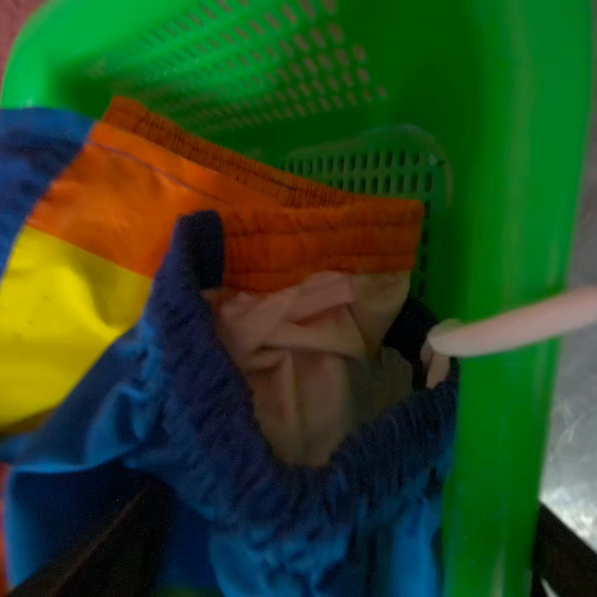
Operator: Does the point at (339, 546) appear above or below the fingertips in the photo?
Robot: below
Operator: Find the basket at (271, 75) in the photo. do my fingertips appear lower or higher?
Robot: lower
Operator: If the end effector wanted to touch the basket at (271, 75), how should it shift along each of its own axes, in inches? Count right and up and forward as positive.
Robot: -0.7, 3.9, 4.0
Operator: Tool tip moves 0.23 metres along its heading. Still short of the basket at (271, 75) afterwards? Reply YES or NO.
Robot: NO
